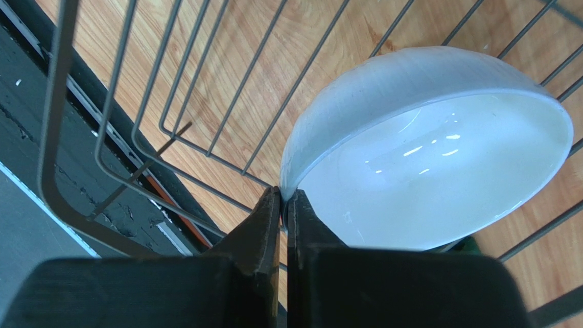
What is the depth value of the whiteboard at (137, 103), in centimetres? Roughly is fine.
can't see any whiteboard
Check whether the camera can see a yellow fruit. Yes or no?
no
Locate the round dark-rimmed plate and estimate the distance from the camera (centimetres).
can't see any round dark-rimmed plate
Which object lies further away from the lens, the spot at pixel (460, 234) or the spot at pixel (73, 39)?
the spot at pixel (73, 39)
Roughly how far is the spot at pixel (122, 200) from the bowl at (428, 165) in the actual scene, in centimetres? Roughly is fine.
28cm
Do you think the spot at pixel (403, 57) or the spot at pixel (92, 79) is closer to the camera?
the spot at pixel (403, 57)
